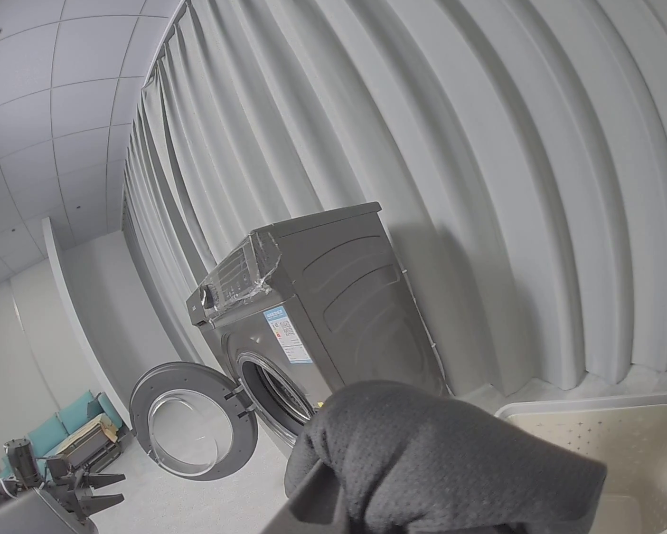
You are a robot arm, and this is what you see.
camera to the spot at column 282, row 143 distance pls
a) 51.8 cm
b) 25.1 cm
c) 220.8 cm
d) 106.9 cm
d) 106.9 cm
Answer this for the image: the spot at column 567, row 200 closer to the camera than the spot at column 505, row 300?
a) No
b) Yes
b) Yes
What's the z-distance of the spot at column 414, row 224 from the camera?
a) 56.8 cm
b) 81.2 cm
b) 81.2 cm
At what distance from the camera does the spot at column 569, row 168 appear?
a) 16.8 cm
b) 27.9 cm
c) 46.6 cm
c) 46.6 cm
